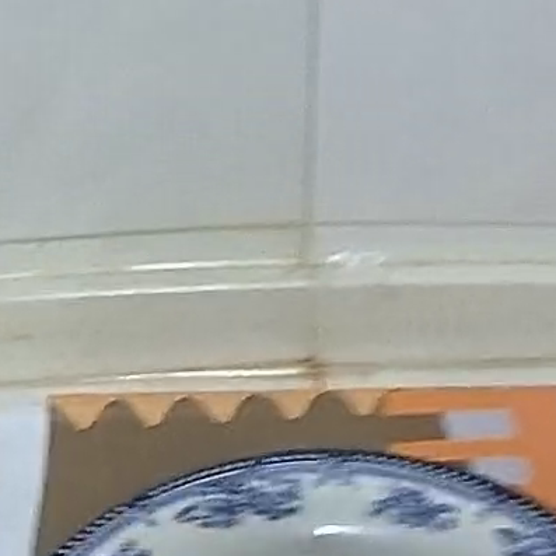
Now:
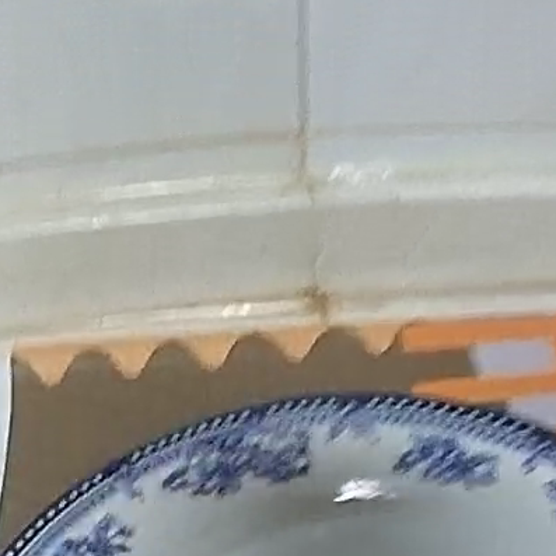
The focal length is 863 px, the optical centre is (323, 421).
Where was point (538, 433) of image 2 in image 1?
[494, 488]
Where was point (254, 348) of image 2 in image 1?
[258, 406]
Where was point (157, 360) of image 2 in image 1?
[174, 412]
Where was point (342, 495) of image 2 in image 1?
[324, 532]
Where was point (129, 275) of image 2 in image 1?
[153, 338]
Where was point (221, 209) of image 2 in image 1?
[235, 286]
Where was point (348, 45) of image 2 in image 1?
[348, 150]
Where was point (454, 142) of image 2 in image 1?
[437, 235]
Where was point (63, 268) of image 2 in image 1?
[97, 328]
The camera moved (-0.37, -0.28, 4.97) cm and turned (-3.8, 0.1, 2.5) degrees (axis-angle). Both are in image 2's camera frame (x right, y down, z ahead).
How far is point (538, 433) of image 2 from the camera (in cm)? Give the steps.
In image 1: (494, 488)
Lens distortion: small
Corrected for the turn = (494, 488) rotated by (3.8, -0.1, -2.5) degrees = (493, 423)
Disparity in x = 493 - 538 = -45 px
Pixels from centre = 493 - 323 = 170 px
Depth = (focal length * move right - pixels from centre * move ahead) / disparity = (863 * (-0.37) - 170 * 4.97) / (-45) = (-319.31 - 844.9) / (-45) = -1164.21 / (-45) = 25.9 cm
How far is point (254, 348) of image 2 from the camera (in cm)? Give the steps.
In image 1: (258, 406)
Lens distortion: small
Corrected for the turn = (258, 406) rotated by (3.8, -0.1, -2.5) degrees = (254, 352)
Disparity in y = 352 - 348 = 4 px, too small to triangulate
Depth ~ 28.8 cm
